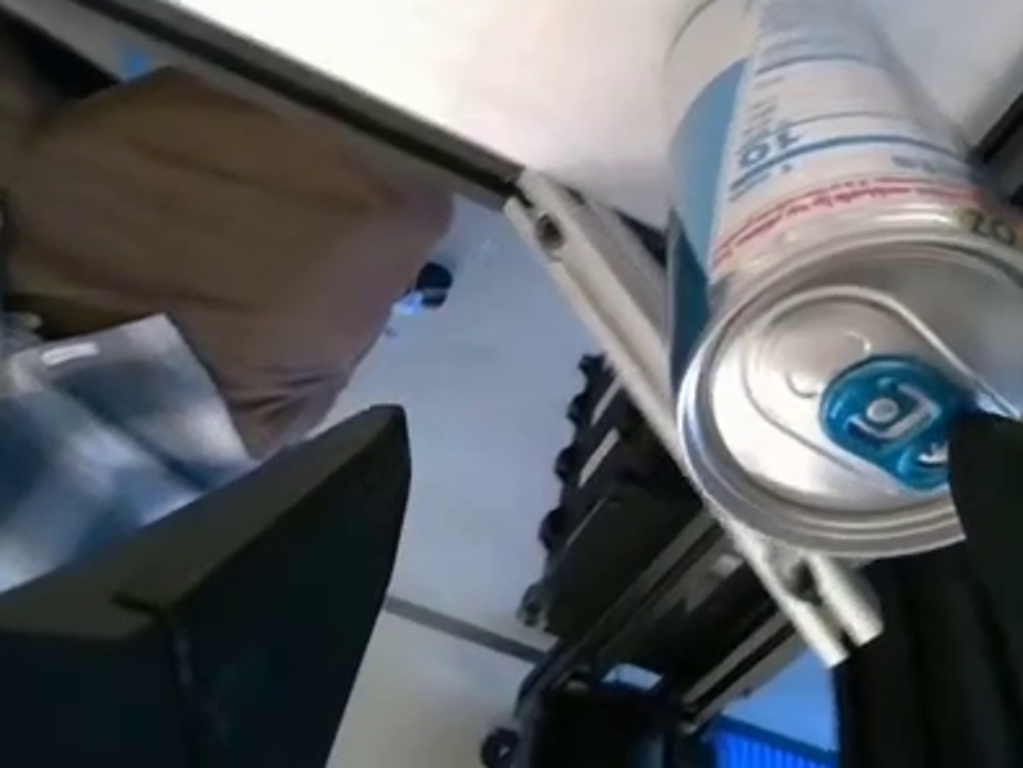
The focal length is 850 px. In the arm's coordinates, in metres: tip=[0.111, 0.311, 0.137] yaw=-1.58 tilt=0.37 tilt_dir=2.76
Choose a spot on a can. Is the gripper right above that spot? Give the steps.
Can: pixel (875, 308)
Going straight down, the gripper lands at: (703, 394)
Offset right in the picture ~ 0.022 m
Offset up in the picture ~ 0.012 m
Picture right, in the arm's axes = (cos(yaw), sin(yaw)) = (cos(-1.58), sin(-1.58)) = (-0.009, -1.000)
Picture up, in the arm's axes = (-sin(yaw), cos(yaw)) = (1.000, -0.009)
Move = offset right * picture right + offset up * picture up = 0.022 * (-0.009, -1.000) + 0.012 * (1.000, -0.009) = (0.012, -0.022) m
New position = tip + move = (0.111, 0.311) + (0.012, -0.022) = (0.123, 0.289) m
Length of the move = sqrt(0.012**2 + (-0.022)**2) = 0.025 m
Lined up (within 0.02 m)? 0.025 >= 0.02, so no
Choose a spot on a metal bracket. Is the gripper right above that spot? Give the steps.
Metal bracket: pixel (605, 272)
Going straight down, the gripper lands at: (703, 394)
Offset right in the picture ~ -0.028 m
Offset up in the picture ~ -0.058 m (as if seen from straight overhead; perspective puts the point's pixel above the landing spot)
Picture right, in the arm's axes = (cos(yaw), sin(yaw)) = (cos(-1.58), sin(-1.58)) = (-0.009, -1.000)
Picture up, in the arm's axes = (-sin(yaw), cos(yaw)) = (1.000, -0.009)
Move = offset right * picture right + offset up * picture up = -0.028 * (-0.009, -1.000) + (-0.058) * (1.000, -0.009) = (-0.058, 0.029) m
New position = tip + move = (0.111, 0.311) + (-0.058, 0.029) = (0.053, 0.340) m
Length of the move = sqrt((-0.058)**2 + 0.029**2) = 0.065 m
Lined up (within 0.02 m)? 0.065 >= 0.02, so no
